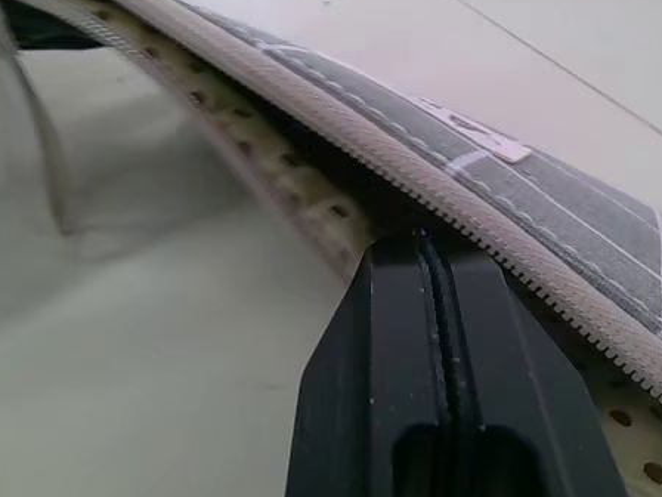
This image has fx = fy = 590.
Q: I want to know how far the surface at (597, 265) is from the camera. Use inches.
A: around 3.3 inches
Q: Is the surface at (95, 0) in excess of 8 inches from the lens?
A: no
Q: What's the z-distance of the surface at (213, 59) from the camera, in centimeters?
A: around 9.9 centimeters
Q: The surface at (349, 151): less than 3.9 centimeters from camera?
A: no
